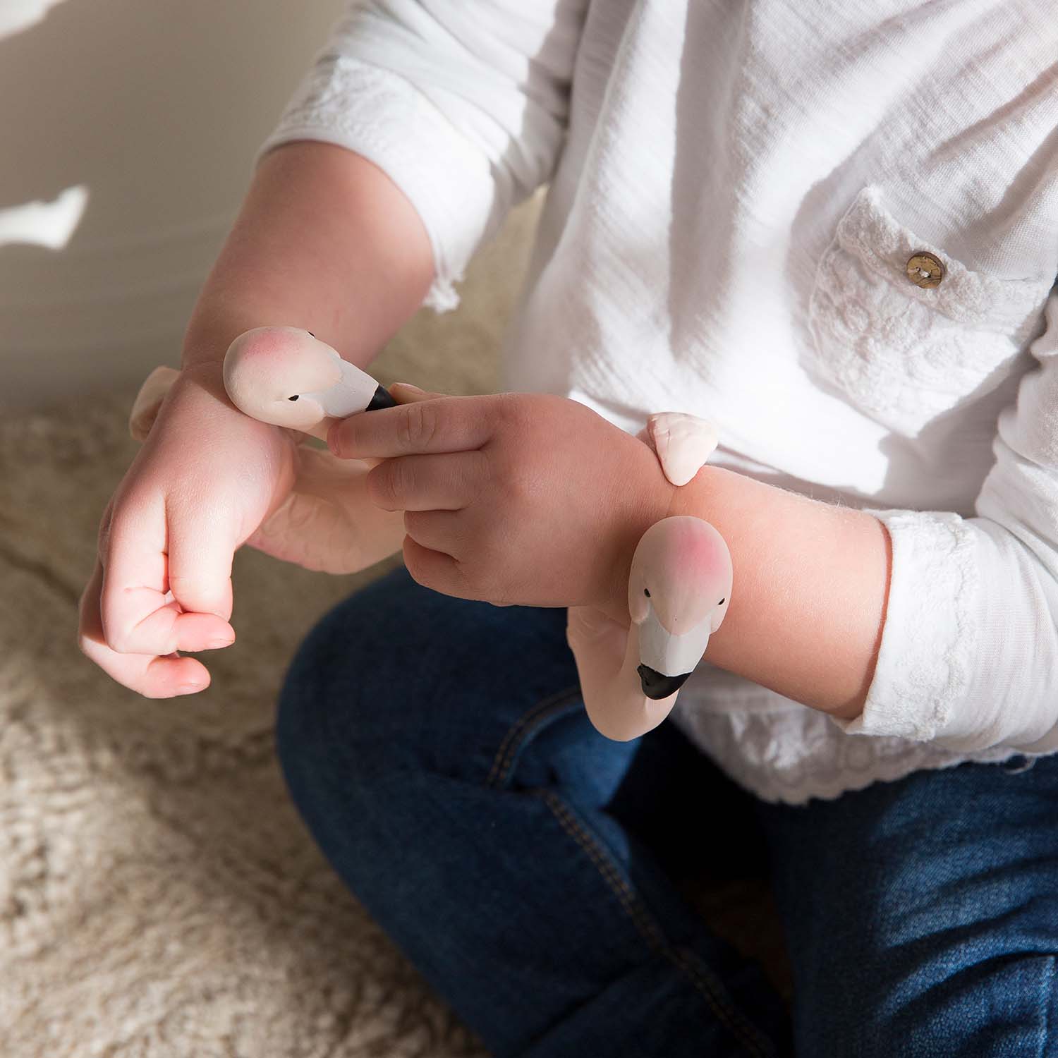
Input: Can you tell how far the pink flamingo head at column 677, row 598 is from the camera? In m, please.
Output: 0.471 meters or so.
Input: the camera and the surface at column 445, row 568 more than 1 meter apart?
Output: No.
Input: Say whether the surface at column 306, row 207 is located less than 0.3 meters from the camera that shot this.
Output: No.
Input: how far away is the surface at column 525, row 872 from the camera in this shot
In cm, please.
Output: Roughly 66.6 centimeters.
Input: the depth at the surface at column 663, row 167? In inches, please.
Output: Approximately 24.0 inches.
